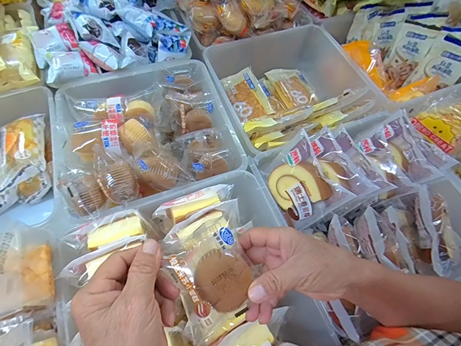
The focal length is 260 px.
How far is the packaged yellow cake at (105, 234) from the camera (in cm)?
34.8
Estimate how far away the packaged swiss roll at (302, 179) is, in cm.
39.3
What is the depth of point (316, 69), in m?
0.465
